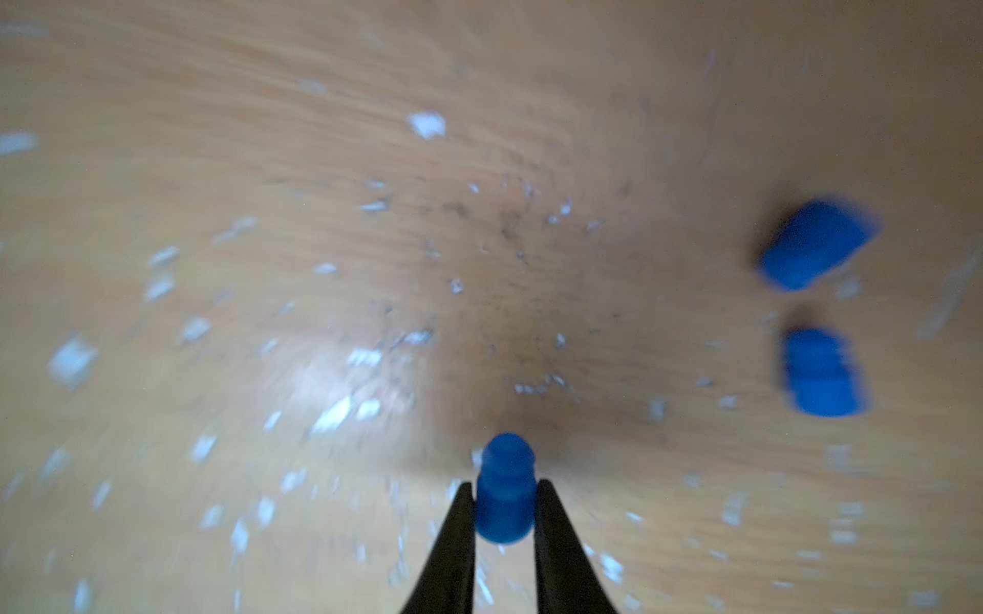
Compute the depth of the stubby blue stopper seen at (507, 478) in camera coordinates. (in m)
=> 0.085 meters.
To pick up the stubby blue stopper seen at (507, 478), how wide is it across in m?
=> 0.015 meters.
